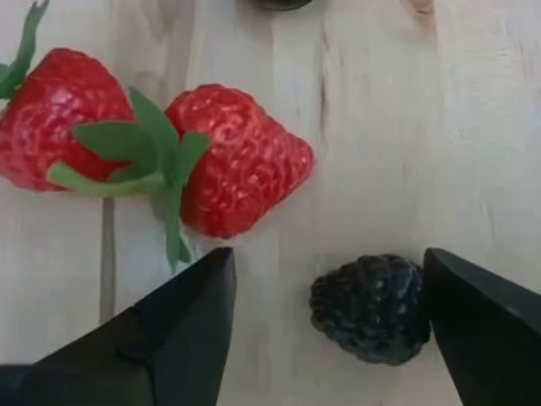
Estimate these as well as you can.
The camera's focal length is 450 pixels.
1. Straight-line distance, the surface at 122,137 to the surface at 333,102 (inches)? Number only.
2.1
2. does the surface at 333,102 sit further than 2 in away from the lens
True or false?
True
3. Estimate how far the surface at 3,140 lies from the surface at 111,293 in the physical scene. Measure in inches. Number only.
1.7
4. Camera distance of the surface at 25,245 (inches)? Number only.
4.5
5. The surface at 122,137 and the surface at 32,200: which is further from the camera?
surface at 32,200
